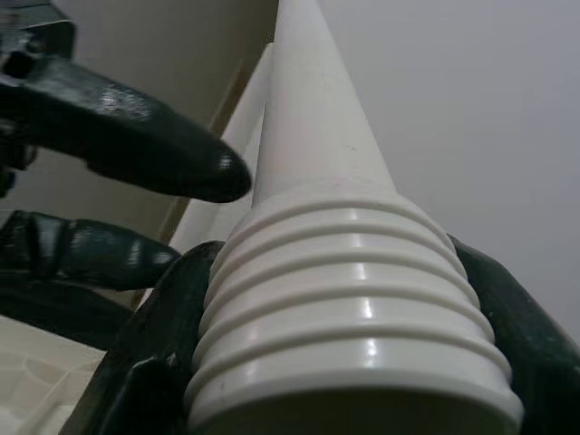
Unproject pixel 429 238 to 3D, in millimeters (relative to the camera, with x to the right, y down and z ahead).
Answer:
(23, 4, 61)

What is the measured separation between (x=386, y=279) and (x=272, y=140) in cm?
5.9

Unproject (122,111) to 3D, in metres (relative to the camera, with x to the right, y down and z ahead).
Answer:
(-0.041, -0.025, 0.090)

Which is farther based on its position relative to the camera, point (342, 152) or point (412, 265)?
point (342, 152)

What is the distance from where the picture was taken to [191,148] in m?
0.098

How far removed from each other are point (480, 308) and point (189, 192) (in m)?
0.077

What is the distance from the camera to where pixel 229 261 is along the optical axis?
2.44 inches

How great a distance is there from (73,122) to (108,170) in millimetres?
15

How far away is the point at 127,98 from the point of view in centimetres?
9.2

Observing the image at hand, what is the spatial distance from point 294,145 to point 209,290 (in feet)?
0.137

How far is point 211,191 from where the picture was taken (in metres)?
0.104

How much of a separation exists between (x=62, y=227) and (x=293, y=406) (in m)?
0.125

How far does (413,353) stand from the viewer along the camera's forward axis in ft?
0.170

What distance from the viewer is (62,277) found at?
0.453 ft

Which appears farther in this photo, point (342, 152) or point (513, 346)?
point (342, 152)

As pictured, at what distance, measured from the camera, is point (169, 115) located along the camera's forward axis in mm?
98

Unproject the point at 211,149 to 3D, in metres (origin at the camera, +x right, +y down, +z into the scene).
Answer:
(-0.022, -0.017, 0.100)

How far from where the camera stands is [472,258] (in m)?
0.075

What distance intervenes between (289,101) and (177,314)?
6.8 cm

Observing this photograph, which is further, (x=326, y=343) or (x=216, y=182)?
(x=216, y=182)

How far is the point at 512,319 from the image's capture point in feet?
0.206
